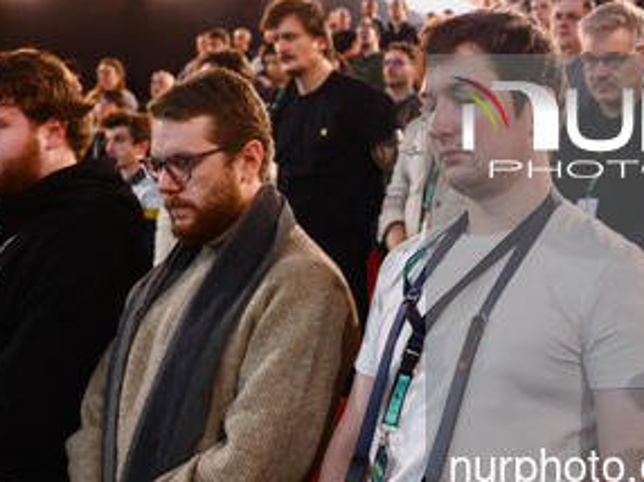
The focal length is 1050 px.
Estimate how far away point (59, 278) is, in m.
1.756
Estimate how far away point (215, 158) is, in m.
1.710
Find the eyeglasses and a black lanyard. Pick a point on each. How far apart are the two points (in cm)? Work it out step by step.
Eyeglasses: at (176, 165), depth ≈ 170.1 cm
Black lanyard: at (417, 345), depth ≈ 130.5 cm
Offset in the image plane ≈ 48.0 cm
Depth offset = 170.1 - 130.5 = 39.6 cm
Straight-line distance = √(offset in the image plane² + depth offset²) = √(48.0² + 39.6²) = 62.2 cm
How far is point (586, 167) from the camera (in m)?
2.373
